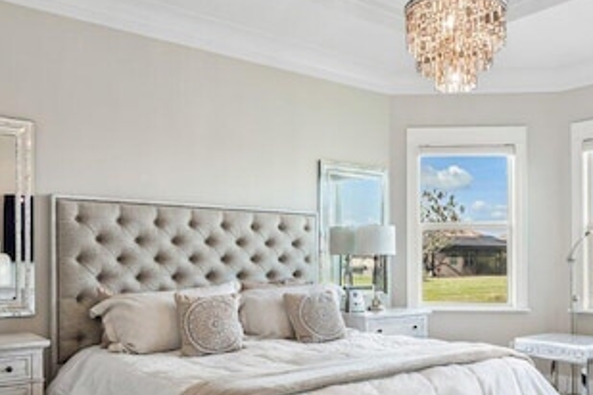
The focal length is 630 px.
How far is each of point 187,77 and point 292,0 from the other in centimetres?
89

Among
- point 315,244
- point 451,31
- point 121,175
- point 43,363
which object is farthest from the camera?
point 315,244

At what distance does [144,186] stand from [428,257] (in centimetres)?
268

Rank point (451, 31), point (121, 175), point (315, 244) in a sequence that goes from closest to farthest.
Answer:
point (451, 31)
point (121, 175)
point (315, 244)

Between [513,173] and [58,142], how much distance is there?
3.77 metres

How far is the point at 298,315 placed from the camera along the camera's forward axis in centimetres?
382

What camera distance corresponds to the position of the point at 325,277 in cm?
501

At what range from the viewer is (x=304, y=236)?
16.0 ft

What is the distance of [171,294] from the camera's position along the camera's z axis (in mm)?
3717

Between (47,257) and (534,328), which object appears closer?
(47,257)

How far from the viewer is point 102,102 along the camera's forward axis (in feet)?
13.4

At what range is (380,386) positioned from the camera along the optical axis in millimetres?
2506

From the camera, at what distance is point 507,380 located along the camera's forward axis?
2887mm

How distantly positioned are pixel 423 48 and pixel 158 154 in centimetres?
206

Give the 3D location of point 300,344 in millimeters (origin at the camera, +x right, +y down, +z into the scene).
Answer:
(25, 881, 3657)

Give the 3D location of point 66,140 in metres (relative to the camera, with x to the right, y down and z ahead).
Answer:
(-1.38, -0.32, 3.90)

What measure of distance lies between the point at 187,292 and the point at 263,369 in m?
1.14

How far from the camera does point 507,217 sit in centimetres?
558

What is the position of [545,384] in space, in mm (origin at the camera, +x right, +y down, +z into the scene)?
(1279, 957, 3056)

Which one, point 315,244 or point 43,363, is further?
point 315,244

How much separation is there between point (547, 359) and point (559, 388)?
487mm

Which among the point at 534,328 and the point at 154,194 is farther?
the point at 534,328

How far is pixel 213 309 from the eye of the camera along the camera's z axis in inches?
135
